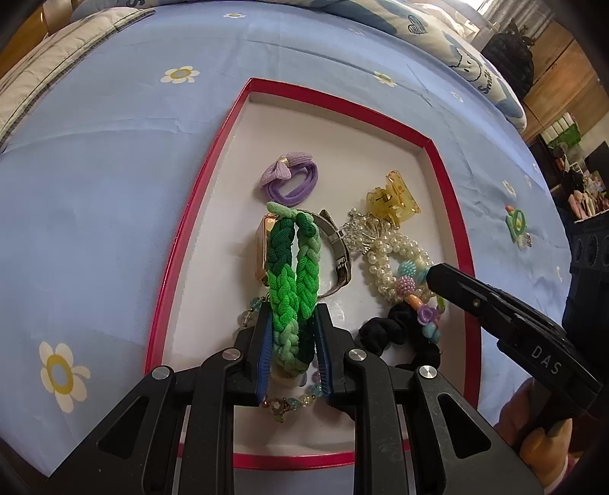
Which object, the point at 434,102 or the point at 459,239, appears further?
the point at 434,102

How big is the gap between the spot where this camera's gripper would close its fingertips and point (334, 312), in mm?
28

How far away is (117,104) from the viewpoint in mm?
159

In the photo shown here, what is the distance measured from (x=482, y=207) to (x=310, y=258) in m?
0.29

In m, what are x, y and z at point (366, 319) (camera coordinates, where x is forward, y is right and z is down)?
(0.145, 0.048, 0.045)

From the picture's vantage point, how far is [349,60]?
29.7 cm

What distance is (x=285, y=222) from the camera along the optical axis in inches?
4.54

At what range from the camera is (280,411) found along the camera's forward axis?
106 millimetres

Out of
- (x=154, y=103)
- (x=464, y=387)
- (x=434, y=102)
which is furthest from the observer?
(x=434, y=102)

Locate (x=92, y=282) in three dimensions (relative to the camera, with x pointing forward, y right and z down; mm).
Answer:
(106, -126, 20)

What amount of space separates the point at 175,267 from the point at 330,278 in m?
0.09

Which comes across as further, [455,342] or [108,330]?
[455,342]

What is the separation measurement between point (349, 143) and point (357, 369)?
201mm

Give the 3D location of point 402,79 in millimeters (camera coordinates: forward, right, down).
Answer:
(327, 210, -332)

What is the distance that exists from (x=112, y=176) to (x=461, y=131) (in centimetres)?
51.9

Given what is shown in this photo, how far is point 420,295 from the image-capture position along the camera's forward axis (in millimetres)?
143

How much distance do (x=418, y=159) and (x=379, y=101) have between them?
107 mm

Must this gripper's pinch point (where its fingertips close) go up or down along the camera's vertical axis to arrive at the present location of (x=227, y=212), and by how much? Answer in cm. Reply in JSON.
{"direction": "up", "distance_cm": 6.0}

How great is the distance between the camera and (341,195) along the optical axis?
179 millimetres

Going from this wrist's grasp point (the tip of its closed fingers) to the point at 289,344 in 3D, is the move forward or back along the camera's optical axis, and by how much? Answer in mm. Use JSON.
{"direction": "back", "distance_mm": 25}

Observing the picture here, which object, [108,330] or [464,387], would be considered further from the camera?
[464,387]

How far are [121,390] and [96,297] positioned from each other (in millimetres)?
58

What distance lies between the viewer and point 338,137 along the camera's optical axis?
0.21 meters

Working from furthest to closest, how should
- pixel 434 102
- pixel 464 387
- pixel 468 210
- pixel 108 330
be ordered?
pixel 434 102 > pixel 468 210 > pixel 464 387 > pixel 108 330

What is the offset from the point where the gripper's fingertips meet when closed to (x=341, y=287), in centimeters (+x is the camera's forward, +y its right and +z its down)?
(1.5, 3.0, -1.2)

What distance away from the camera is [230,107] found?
0.613 ft

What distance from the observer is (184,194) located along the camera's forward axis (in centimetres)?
14.5
